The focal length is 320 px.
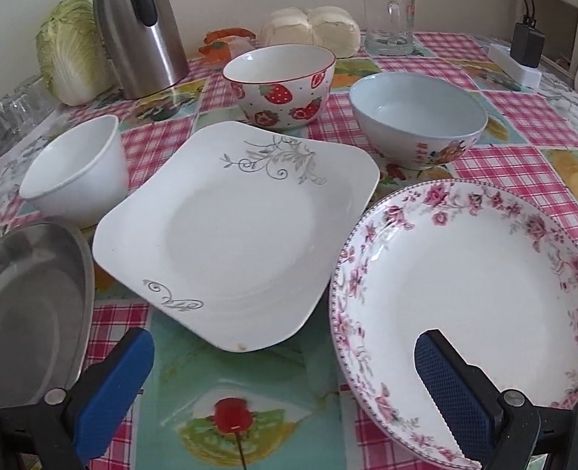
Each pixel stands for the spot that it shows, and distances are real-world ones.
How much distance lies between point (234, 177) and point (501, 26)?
77.2cm

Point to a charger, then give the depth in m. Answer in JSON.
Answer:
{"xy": [522, 51], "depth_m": 0.323}

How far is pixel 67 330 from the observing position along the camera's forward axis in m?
0.18

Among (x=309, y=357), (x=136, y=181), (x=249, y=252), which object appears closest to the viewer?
(x=309, y=357)

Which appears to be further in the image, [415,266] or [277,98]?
[277,98]

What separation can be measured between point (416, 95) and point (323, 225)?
16.3 centimetres

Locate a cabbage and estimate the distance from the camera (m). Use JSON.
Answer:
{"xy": [72, 51], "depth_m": 0.367}

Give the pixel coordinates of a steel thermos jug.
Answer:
(138, 26)

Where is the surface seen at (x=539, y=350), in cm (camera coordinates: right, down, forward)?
(14.8, 6.7, 13.2)

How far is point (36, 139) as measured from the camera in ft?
1.41

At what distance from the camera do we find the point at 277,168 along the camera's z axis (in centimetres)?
25.0

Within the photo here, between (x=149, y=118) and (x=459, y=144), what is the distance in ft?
1.17

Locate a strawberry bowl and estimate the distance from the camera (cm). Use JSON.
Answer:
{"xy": [281, 82], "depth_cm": 24.2}

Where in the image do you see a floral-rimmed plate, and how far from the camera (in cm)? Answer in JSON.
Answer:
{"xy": [481, 302], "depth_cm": 16.0}

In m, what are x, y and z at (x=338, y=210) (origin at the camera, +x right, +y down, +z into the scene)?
(0.032, -0.016, 0.204)

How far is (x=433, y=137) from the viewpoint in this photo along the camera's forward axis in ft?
0.60

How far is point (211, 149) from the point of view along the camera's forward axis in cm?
25.8

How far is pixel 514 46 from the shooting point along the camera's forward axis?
33.6 cm

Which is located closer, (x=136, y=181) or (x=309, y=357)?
(x=309, y=357)

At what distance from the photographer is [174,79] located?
0.44 meters

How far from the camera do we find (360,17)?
528 mm

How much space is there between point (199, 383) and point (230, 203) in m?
0.13

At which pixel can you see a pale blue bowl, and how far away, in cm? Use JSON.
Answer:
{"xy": [419, 113], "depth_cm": 25.0}
